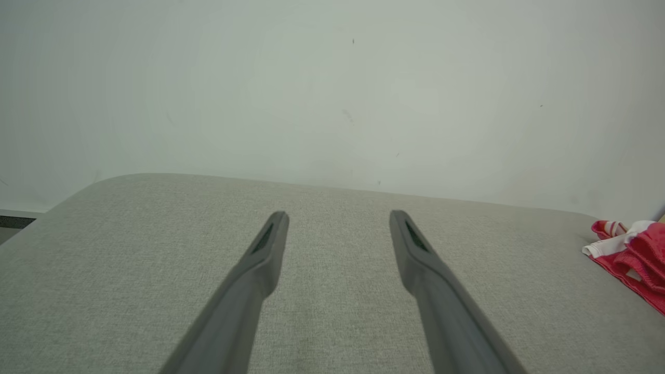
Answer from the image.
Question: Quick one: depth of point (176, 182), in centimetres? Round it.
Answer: 38 centimetres.

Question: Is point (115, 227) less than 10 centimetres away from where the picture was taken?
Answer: No.

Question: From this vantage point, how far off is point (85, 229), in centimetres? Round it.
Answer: 26 centimetres.

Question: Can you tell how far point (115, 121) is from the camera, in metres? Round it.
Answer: 0.57 metres.

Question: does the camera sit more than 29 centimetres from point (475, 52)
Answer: Yes.

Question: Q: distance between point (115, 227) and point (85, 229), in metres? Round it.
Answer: 0.03 metres.

